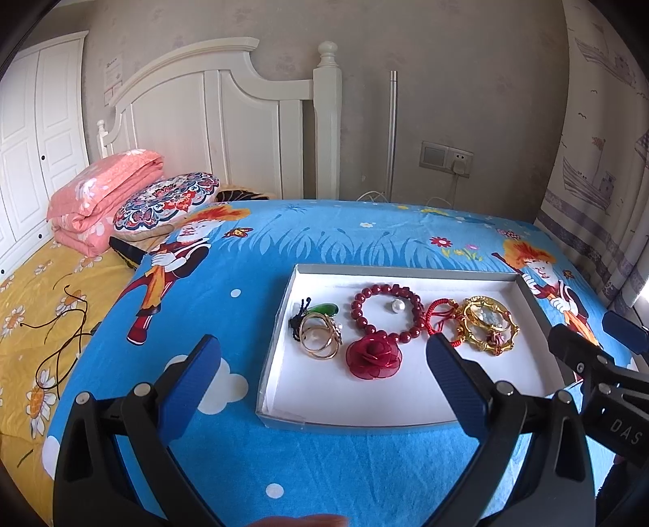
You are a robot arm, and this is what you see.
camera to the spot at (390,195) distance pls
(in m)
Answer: 0.732 m
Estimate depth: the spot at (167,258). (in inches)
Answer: 13.1 in
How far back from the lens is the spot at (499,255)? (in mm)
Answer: 350 mm
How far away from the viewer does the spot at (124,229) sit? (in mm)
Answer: 524 mm
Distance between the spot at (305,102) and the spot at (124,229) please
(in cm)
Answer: 66.1 cm
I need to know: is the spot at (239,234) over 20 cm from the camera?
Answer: yep
